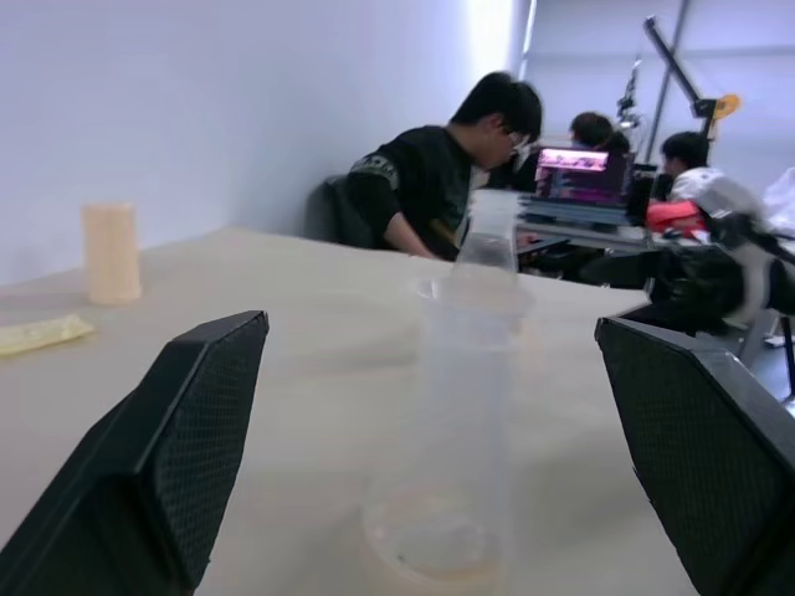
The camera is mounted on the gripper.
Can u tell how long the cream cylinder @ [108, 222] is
10.3 centimeters
